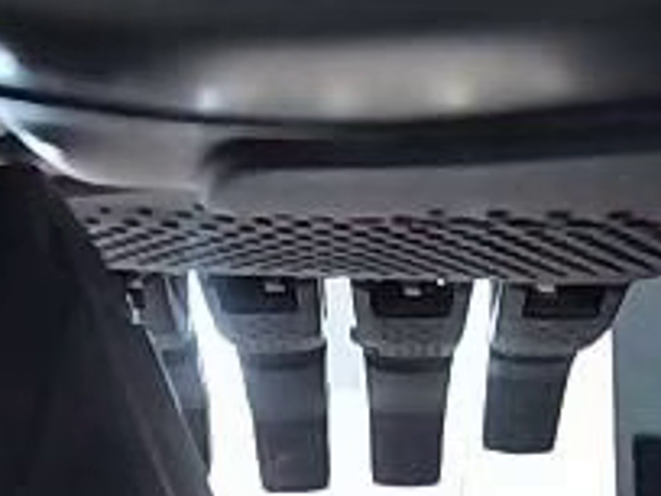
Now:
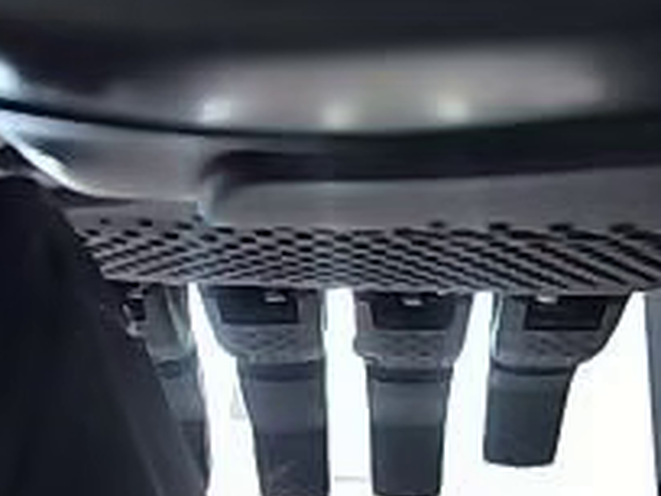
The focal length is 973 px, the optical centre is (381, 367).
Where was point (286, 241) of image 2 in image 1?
on the gripper
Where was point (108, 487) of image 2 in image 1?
on the gripper
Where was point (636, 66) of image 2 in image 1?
on the gripper
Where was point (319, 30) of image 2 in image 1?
on the gripper
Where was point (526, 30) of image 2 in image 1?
on the gripper
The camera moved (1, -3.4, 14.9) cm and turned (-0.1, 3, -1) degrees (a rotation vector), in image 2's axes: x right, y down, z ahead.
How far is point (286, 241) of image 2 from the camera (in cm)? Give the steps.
In image 1: it moves with the camera, so can't triangulate
Estimated depth ≈ 9.5 cm
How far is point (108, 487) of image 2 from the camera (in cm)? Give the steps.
In image 1: it moves with the camera, so can't triangulate
Estimated depth ≈ 6.2 cm
